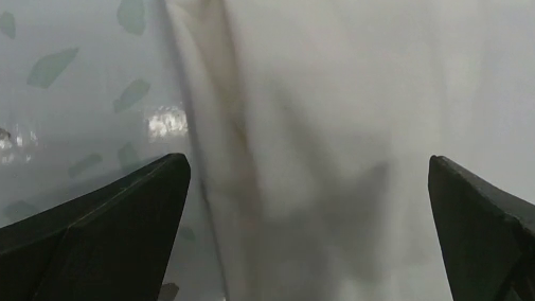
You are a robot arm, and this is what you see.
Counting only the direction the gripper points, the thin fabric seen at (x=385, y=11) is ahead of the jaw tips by 7.7cm.
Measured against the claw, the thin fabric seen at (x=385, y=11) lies right.
